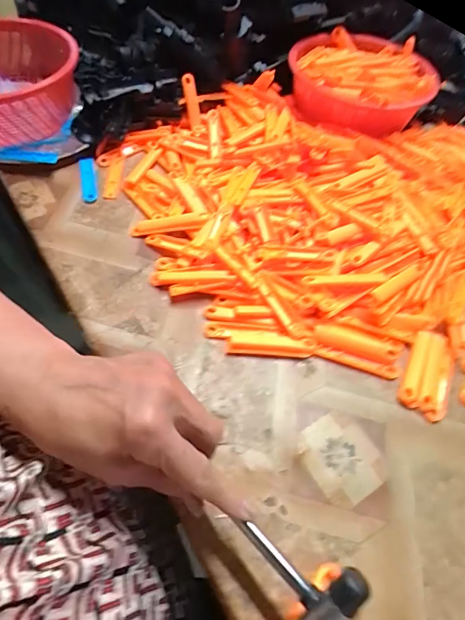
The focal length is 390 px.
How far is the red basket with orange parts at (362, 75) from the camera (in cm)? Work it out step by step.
Opposite edges: (292, 82), (440, 82)
Actual span ≈ 19.1 cm
Apparent span = 440 − 292 = 148 px
Distance from the camera = focal length × actual span / apparent span = 390 × 19.1 / 148 = 50.3 cm
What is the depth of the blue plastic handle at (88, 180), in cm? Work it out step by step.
Opposite edges: (87, 157), (90, 203)
Actual span ≈ 5.3 cm
Apparent span = √((90 − 87)² + (203 − 157)²) = 46 px
Distance from the camera = focal length × actual span / apparent span = 390 × 5.3 / 46 = 44.9 cm
